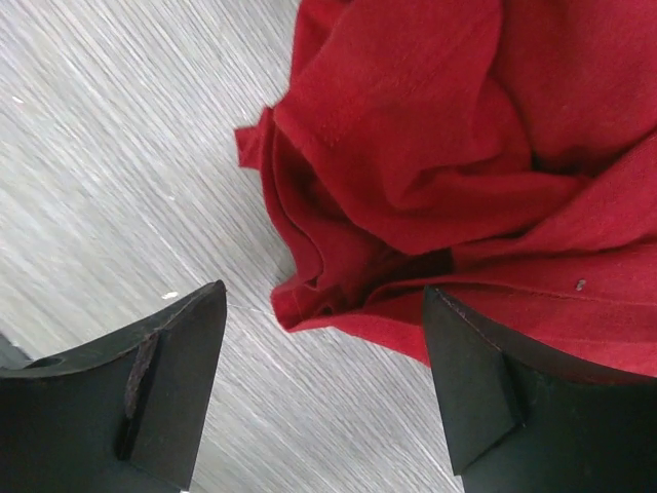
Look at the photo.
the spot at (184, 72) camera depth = 17 cm
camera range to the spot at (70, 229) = 20 cm
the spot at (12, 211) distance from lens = 20 cm
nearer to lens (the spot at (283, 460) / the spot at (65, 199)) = The spot at (65, 199)
